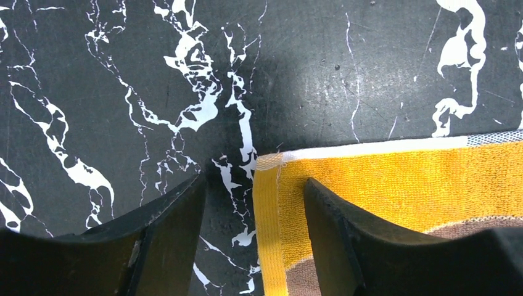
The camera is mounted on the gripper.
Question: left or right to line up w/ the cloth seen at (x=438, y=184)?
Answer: The cloth? right.

